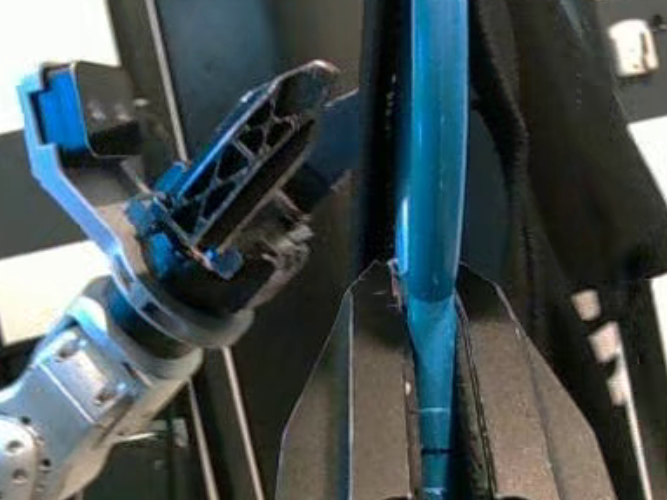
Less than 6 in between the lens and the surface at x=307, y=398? yes
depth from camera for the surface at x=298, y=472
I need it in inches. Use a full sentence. The surface at x=298, y=472 sits 2.7 in from the camera.
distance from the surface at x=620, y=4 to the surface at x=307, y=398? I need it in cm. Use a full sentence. The real-world distance between the surface at x=620, y=4 and the surface at x=307, y=398 is approximately 114.7 cm.
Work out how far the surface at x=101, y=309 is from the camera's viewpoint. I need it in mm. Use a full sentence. From the viewpoint of this photo, the surface at x=101, y=309 is 261 mm away.
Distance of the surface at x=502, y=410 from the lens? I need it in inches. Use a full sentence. The surface at x=502, y=410 sits 2.9 in from the camera.
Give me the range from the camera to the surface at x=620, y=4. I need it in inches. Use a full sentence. The depth of the surface at x=620, y=4 is 41.4 in.
